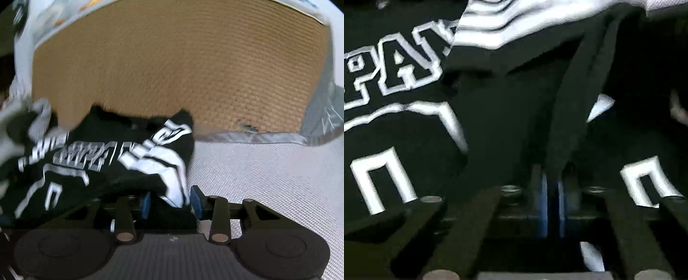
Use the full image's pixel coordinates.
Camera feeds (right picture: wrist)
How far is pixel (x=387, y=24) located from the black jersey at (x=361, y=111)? 11.9 centimeters
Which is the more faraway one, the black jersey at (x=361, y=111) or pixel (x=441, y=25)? Pixel (x=441, y=25)
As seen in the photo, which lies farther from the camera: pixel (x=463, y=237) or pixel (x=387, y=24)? Pixel (x=387, y=24)
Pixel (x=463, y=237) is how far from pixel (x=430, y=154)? 15.5 centimeters
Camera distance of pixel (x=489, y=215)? 9.0 centimeters
